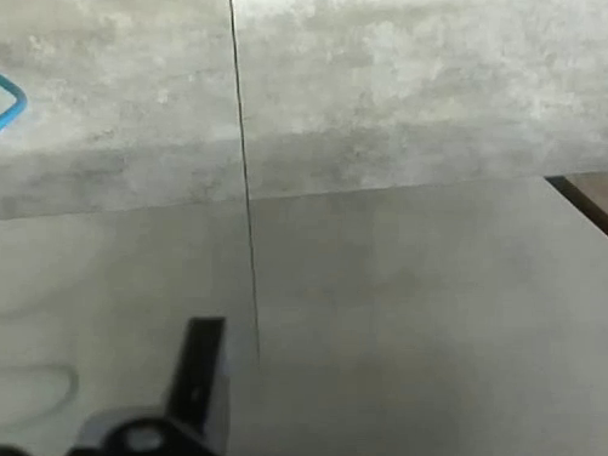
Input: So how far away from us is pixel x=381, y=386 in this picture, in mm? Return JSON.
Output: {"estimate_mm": 532}
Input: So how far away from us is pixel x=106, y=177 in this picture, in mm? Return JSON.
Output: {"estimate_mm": 912}
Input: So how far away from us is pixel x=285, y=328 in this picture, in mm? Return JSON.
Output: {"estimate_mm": 608}
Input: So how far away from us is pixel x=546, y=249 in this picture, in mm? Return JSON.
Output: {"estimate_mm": 721}
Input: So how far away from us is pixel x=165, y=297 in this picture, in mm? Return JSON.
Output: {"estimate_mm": 662}
